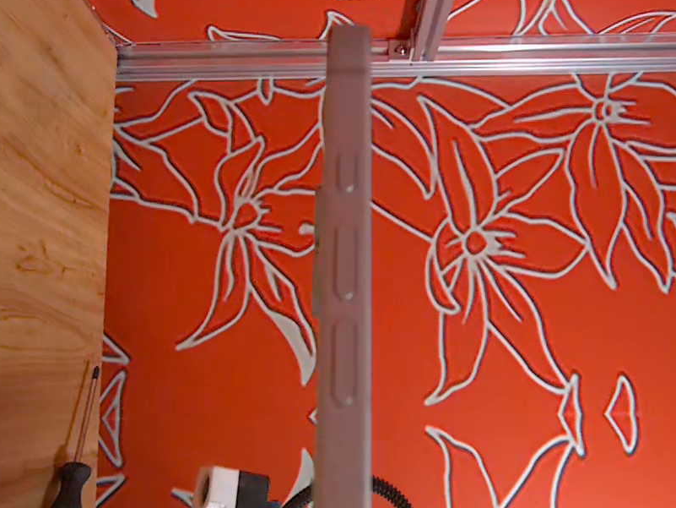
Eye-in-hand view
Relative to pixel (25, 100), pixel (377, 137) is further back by twenty-eight centimetres.
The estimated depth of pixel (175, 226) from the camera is seventy-four centimetres.
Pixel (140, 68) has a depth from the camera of seventy-six centimetres.
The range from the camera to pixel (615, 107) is seventy-eight centimetres.
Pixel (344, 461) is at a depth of seven centimetres.
